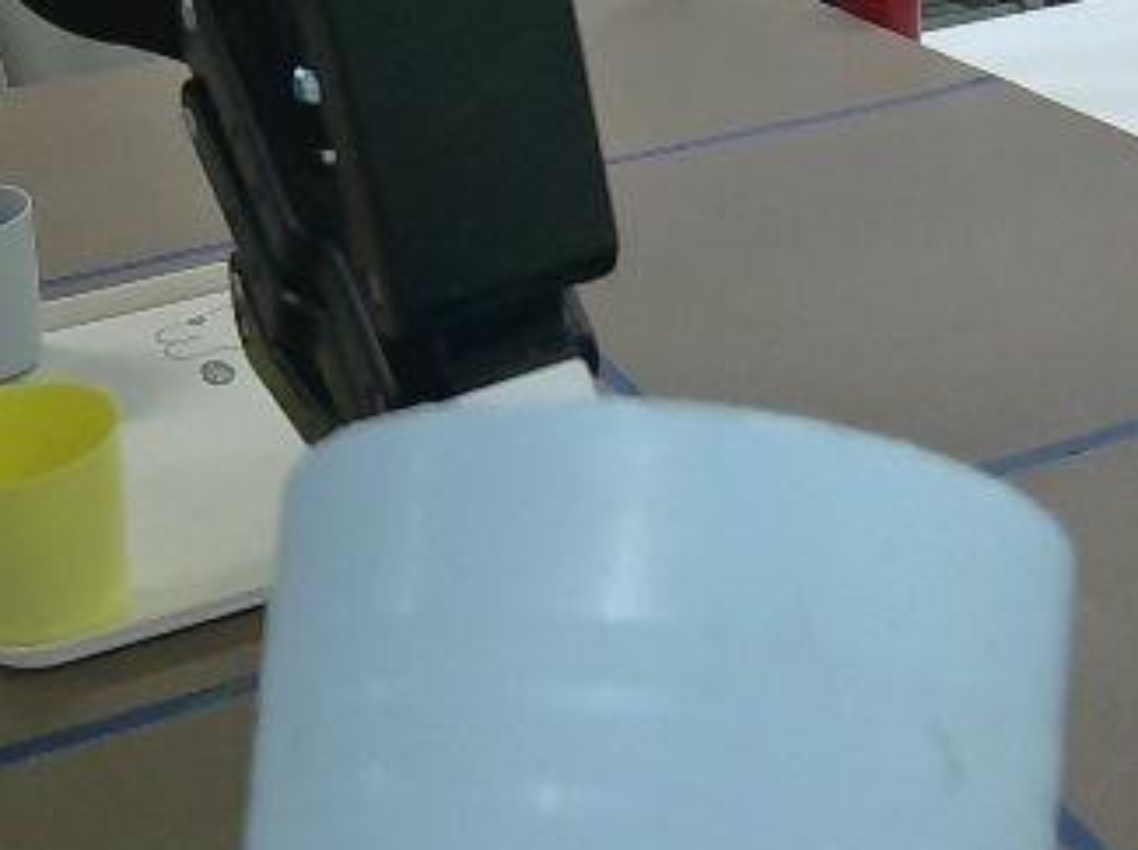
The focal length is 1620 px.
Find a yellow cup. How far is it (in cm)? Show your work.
Position in the image: (19, 480)
Opposite edges: (8, 388), (28, 646)
Apparent size = √((28 − 8)² + (646 − 388)²) = 259 px
Real size ≈ 9.8 cm
Distance = focal length × real size ÷ apparent size = 1620 × 9.8 ÷ 259 = 61.3 cm
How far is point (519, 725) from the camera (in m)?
0.098
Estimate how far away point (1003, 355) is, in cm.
74.7
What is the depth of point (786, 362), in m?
0.762
